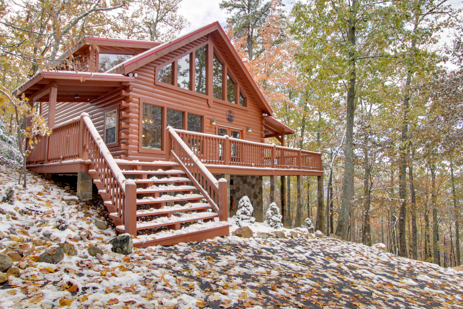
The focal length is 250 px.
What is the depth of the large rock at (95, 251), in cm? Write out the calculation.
Edges: (87, 251), (102, 251)
Actual size ~ 22.6 cm
Size in the image = 102 - 87 = 15 px
Depth = focal length * actual size / size in the image = 250 * 22.6 / 15 = 376.7 cm
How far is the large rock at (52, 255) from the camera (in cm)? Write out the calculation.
Edges: (38, 261), (62, 249)
Actual size ~ 35.9 cm
Size in the image = sqrt((62 - 38)**2 + (261 - 249)**2) = 27 px
Depth = focal length * actual size / size in the image = 250 * 35.9 / 27 = 332.4 cm
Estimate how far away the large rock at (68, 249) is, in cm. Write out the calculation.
Edges: (58, 243), (76, 254)
Actual size ~ 32.0 cm
Size in the image = sqrt((76 - 58)**2 + (254 - 243)**2) = 21 px
Depth = focal length * actual size / size in the image = 250 * 32.0 / 21 = 381.0 cm
